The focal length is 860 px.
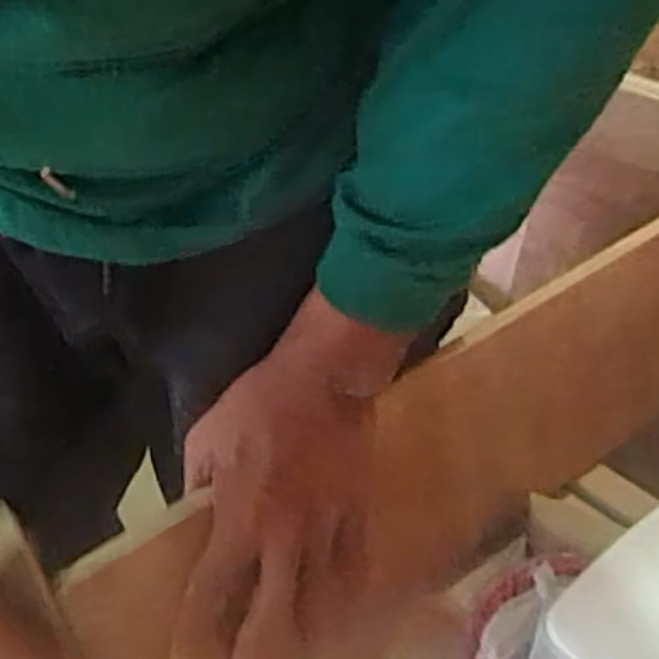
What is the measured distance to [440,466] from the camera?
22.01 inches

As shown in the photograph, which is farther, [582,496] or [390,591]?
[582,496]

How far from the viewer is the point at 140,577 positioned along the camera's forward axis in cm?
43.8

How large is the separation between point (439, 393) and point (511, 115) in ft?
0.821

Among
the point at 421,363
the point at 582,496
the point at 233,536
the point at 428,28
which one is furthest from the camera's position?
the point at 582,496

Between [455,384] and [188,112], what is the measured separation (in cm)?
27.7

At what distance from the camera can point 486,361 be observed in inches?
22.49

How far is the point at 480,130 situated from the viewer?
1.111 feet

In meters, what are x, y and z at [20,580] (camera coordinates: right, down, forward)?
(-0.152, 0.123, 0.404)

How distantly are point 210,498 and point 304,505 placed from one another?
0.051 m

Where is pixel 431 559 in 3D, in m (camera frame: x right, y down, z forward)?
(0.060, 0.146, 0.564)

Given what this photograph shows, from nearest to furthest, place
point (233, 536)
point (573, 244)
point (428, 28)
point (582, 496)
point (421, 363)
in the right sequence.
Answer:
point (428, 28) < point (233, 536) < point (421, 363) < point (582, 496) < point (573, 244)

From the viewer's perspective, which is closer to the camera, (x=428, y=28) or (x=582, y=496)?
(x=428, y=28)

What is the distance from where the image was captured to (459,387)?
1.844 ft

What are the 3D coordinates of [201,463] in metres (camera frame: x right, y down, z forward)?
(-0.073, 0.074, 0.469)

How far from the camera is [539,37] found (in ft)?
1.021

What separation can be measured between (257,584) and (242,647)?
0.040 meters

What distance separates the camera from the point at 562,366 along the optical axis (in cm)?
61.2

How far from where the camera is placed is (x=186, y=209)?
40.9cm

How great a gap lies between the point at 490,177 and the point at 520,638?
10.19 inches

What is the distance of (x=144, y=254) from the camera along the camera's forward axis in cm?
42.4

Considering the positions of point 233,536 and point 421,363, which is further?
point 421,363

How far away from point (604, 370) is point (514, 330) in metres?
0.097
